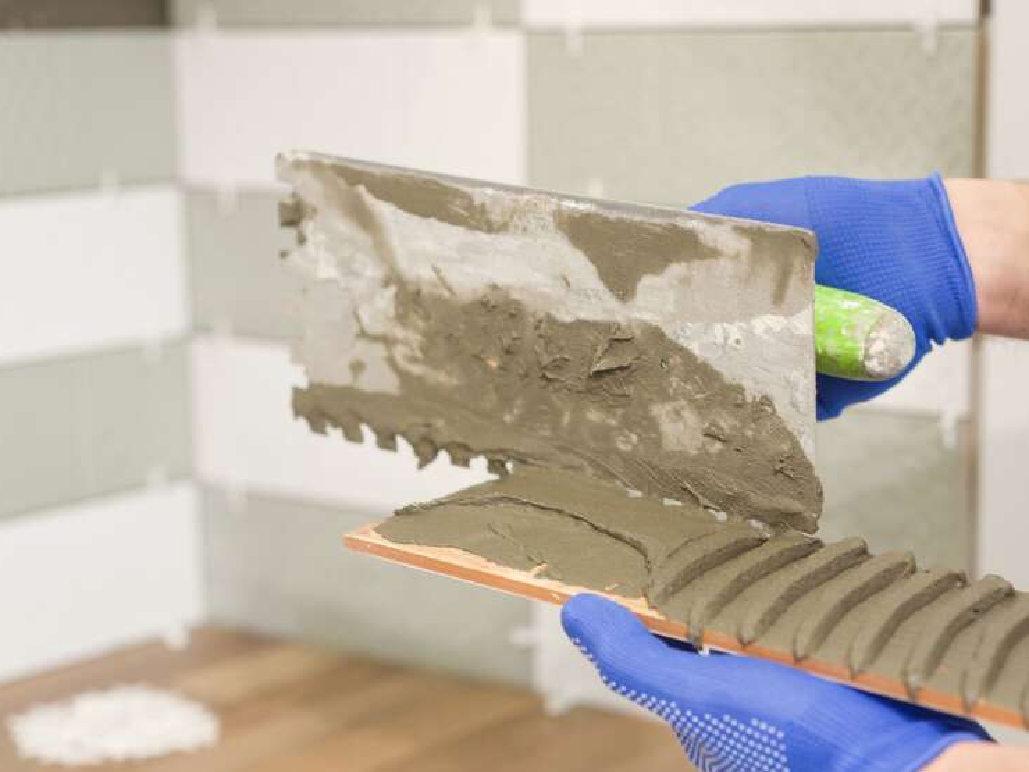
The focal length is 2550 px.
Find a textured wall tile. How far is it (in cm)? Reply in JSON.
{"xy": [747, 109], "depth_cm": 175.9}
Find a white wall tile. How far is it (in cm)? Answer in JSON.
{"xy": [349, 102], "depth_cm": 199.5}
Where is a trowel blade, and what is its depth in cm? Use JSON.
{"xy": [561, 331], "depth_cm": 144.9}
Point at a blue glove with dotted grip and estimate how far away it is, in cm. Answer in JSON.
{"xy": [773, 726], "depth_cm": 125.6}
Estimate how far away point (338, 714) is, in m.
1.975
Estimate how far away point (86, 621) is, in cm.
211.9
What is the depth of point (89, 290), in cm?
206.2
